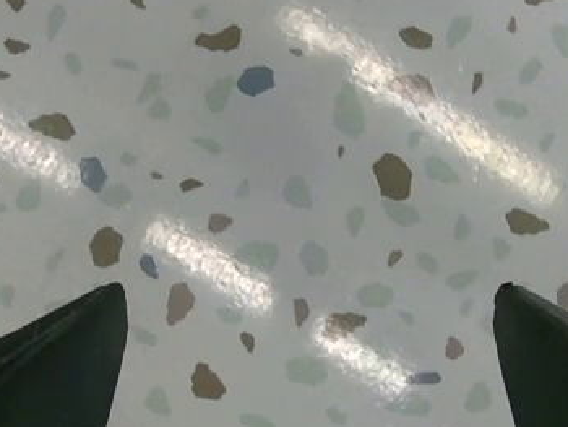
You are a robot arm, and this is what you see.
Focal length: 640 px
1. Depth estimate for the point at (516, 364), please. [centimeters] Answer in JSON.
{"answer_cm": 13.2}
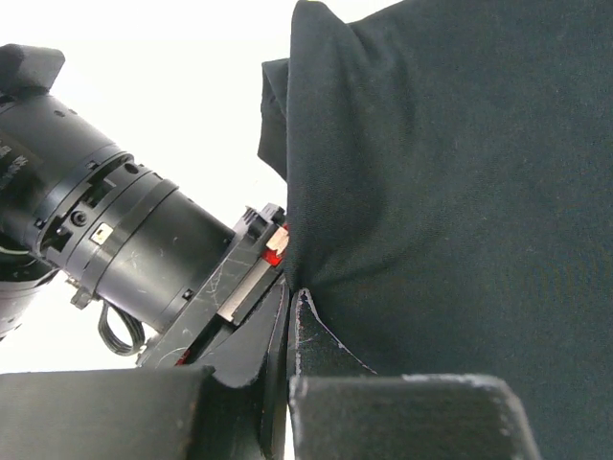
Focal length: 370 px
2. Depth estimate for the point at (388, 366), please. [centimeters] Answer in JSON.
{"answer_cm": 15.2}
